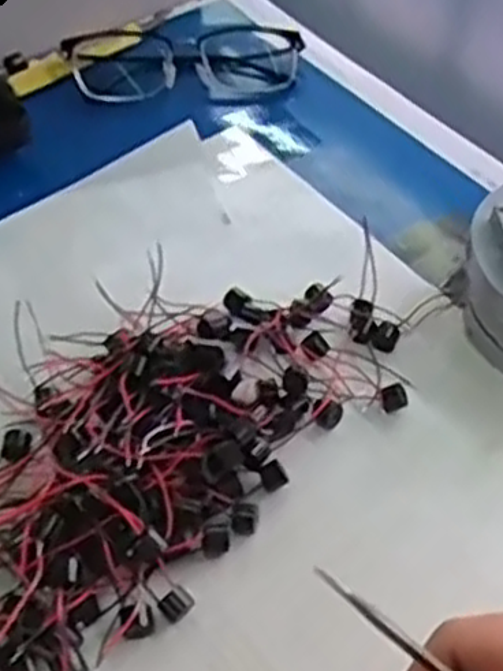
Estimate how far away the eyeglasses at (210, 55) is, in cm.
56.9
